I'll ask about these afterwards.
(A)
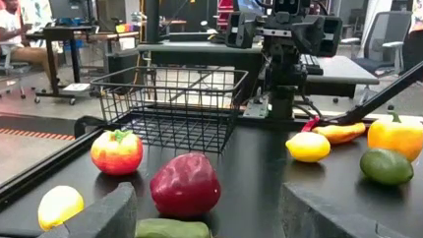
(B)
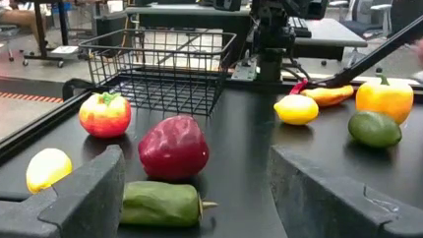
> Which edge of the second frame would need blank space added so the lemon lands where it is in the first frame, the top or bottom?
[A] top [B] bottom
[A] top
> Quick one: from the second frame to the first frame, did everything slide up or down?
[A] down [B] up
[A] down
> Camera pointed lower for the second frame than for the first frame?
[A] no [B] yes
[B] yes
